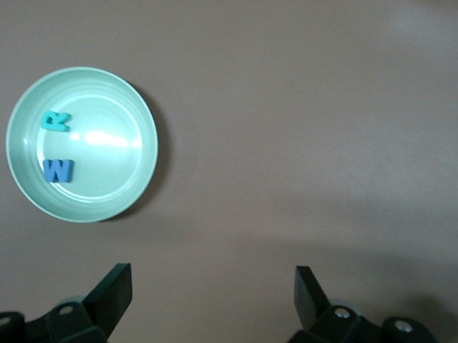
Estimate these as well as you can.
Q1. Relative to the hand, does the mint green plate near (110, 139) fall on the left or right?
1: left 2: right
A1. 1

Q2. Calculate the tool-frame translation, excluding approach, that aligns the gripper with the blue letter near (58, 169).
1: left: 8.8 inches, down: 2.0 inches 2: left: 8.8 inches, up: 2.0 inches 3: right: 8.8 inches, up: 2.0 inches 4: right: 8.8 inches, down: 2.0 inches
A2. 2

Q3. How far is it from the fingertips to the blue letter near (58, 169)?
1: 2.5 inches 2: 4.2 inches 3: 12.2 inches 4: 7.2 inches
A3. 3

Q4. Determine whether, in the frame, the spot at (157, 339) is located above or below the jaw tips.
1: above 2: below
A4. 2

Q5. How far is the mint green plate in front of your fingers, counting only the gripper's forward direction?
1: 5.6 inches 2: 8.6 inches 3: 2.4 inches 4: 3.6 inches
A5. 2

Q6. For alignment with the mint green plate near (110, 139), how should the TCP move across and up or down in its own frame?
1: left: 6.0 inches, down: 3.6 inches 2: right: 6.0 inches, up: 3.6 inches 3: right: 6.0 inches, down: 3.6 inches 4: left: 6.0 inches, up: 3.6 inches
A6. 4

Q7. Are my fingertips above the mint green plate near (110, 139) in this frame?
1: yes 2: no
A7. 2

